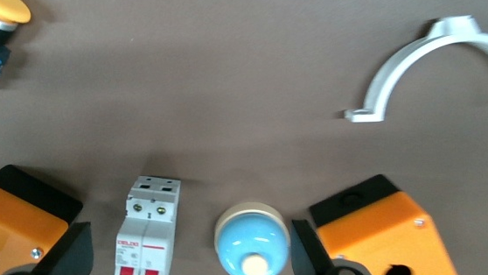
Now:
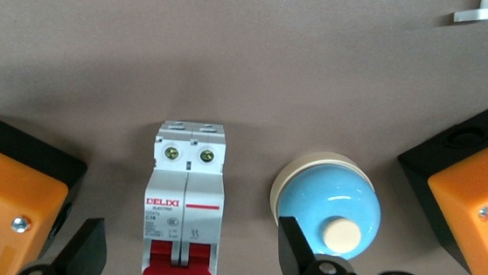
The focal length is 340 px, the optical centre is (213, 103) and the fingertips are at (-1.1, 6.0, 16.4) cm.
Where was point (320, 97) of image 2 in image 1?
[251, 164]
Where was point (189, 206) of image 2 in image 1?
[145, 246]
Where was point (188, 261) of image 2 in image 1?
out of view
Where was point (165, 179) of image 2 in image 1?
[132, 225]
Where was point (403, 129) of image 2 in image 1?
[312, 188]
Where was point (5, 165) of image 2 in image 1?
[26, 209]
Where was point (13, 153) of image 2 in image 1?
[31, 199]
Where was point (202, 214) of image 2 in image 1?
[153, 251]
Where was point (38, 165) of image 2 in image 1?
[48, 207]
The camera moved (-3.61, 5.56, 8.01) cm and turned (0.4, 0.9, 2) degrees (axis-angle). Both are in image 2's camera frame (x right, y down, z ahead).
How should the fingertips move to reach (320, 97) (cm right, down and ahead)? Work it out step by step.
In image 1: (251, 164)
Lens distortion: small
Without the rotation = (251, 164) rotated by (-0.4, -0.9, -2) degrees = (248, 165)
Disparity in x = 248 - 320 = -72 px
Pixels from centre = 248 - 213 = 35 px
Depth = (focal length * move right - pixels from centre * move ahead) / disparity = (340 * (-3.61) - 35 * 8.01) / (-72) = (-1227.4 - 280.35) / (-72) = -1507.75 / (-72) = 20.9 cm
Right of the camera = (x - centre x) * depth / focal length = (320 - 213) * 20.9 / 340 = 6.6 cm
Down from the camera = (y - centre y) * depth / focal length = (97 - 103) * 20.9 / 340 = -0.4 cm
From the fingertips = (right, down, depth) - fingertips = (6.6, -0.4, 20.9) - (-1.1, 6.0, 16.4) = (7.7, -6.4, 4.5) cm
Would closing now pinch that exact spot? no
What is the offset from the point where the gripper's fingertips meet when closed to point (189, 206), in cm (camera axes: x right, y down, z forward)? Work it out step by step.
In image 1: (145, 246)
Lens distortion: small
Without the rotation = (145, 246) rotated by (-0.4, -0.9, -2) degrees = (144, 252)
Disparity in y = 252 - 206 = 46 px
Pixels from centre = 252 - 103 = 149 px
Depth = (focal length * move down - pixels from centre * move ahead) / disparity = (340 * 5.56 - 149 * 8.01) / 46 = (1890.4 - 1193.49) / 46 = 696.91 / 46 = 15.2 cm
Right of the camera = (x - centre x) * depth / focal length = (189 - 213) * 15.2 / 340 = -1.1 cm
Down from the camera = (y - centre y) * depth / focal length = (206 - 103) * 15.2 / 340 = 4.6 cm
From the fingertips = (right, down, depth) - fingertips = (-1.1, 4.6, 15.2) - (-1.1, 6.0, 16.4) = (0.0, -1.4, -1.2) cm
Would closing now pinch that exact spot? maybe
